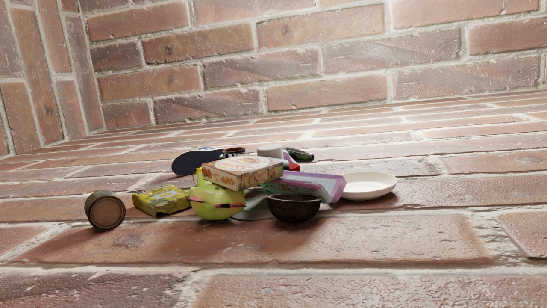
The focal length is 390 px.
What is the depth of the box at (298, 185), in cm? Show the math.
Edges: (260, 184), (342, 192)
Physical span across the view ≈ 20.7 cm
Span in pixels = √((342 − 260)² + (192 − 184)²) = 82 px
Depth = focal length × physical span / span in pixels = 390 × 20.7 / 82 = 98.5 cm
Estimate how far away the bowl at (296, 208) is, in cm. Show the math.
Edges: (266, 203), (320, 203)
Physical span across the view ≈ 12.1 cm
Span in pixels = 320 − 266 = 54 px
Depth = focal length × physical span / span in pixels = 390 × 12.1 / 54 = 87.4 cm
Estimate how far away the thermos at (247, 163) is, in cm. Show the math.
Edges: (215, 165), (281, 173)
Physical span across the view ≈ 19.2 cm
Span in pixels = √((281 − 215)² + (173 − 165)²) = 66 px
Depth = focal length × physical span / span in pixels = 390 × 19.2 / 66 = 113.5 cm
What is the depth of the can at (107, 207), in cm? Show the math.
Edges: (84, 209), (125, 209)
Physical span across the view ≈ 10.6 cm
Span in pixels = 125 − 84 = 41 px
Depth = focal length × physical span / span in pixels = 390 × 10.6 / 41 = 100.8 cm
